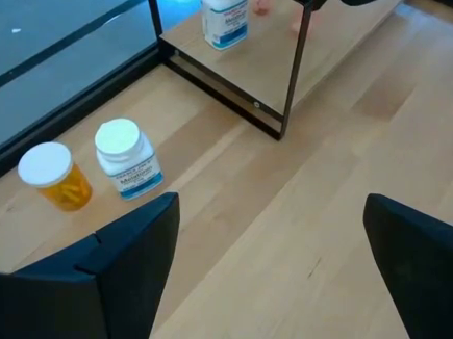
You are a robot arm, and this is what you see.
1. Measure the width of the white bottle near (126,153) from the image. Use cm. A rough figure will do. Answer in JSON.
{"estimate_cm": 5}
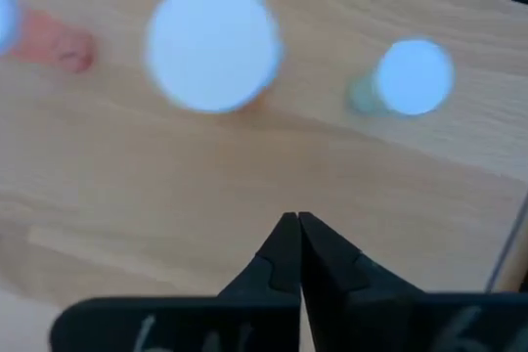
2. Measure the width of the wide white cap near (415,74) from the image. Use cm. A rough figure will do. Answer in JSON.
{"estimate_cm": 3}
